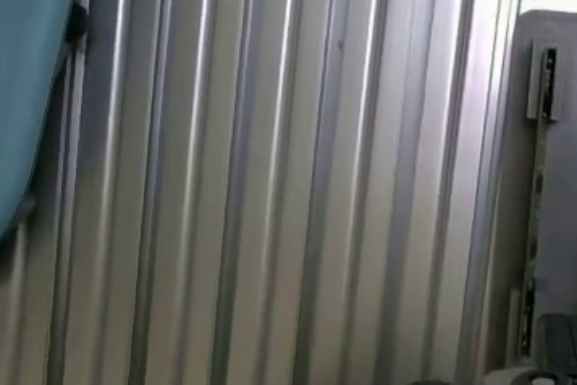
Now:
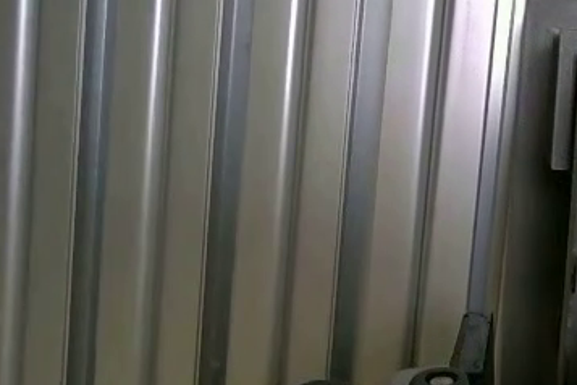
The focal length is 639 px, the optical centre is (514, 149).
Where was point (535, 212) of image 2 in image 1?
[519, 149]
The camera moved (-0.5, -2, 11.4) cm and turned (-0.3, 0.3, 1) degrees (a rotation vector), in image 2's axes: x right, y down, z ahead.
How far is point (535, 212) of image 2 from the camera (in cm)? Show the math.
In image 1: (519, 149)
Lens distortion: small
With the camera's turn undone = (519, 149) rotated by (0.3, -0.3, -1) degrees = (516, 146)
Disparity in y = 146 − 212 = -66 px
Pixels from centre = 146 − 149 = -3 px
Depth = (focal length × move down − pixels from centre × move ahead) ÷ disparity = (639 × (-2) − (-3) × 11.4) ÷ (-66) = (-1278 − (-34.2)) ÷ (-66) = -1243.8 ÷ (-66) = 18.8 cm
